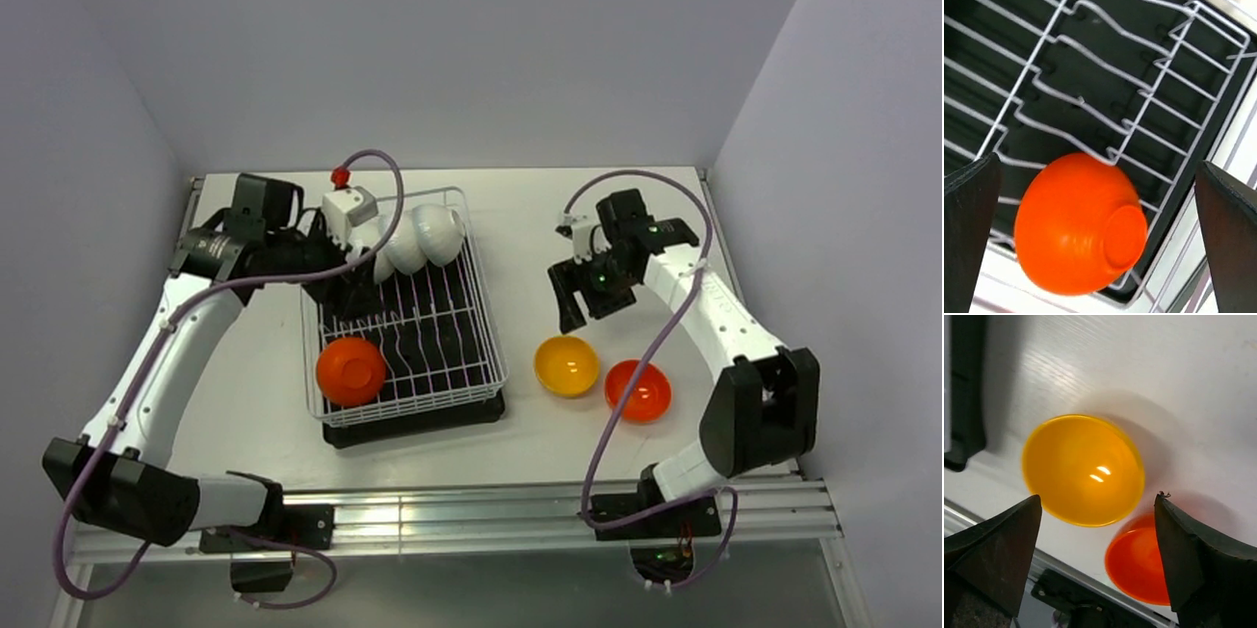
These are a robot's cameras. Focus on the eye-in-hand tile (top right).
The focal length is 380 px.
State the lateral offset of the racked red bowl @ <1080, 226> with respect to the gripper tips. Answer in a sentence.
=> Lining my fingers up with the racked red bowl @ <1080, 226> takes a sideways move of 1.6 centimetres to the left.
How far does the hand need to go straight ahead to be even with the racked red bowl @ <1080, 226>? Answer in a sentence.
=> Looking down the gripper's axis, the fingertips are behind the racked red bowl @ <1080, 226> by 2.6 centimetres.
